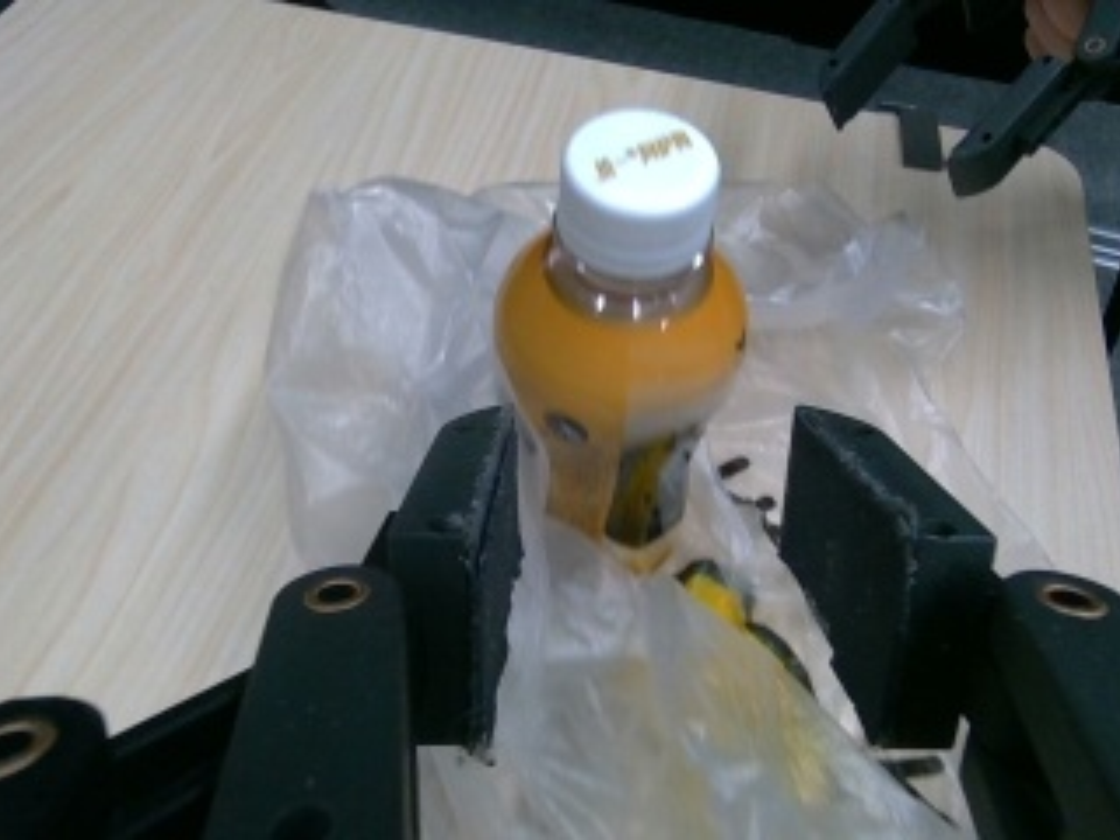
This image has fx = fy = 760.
Would the claim that the bottle located at (621, 306) is smaller than the white cap located at (642, 173) be incorrect for the real objects? yes
Would the gripper need to open wider for the white cap located at (642, 173) than for the bottle located at (621, 306)? no
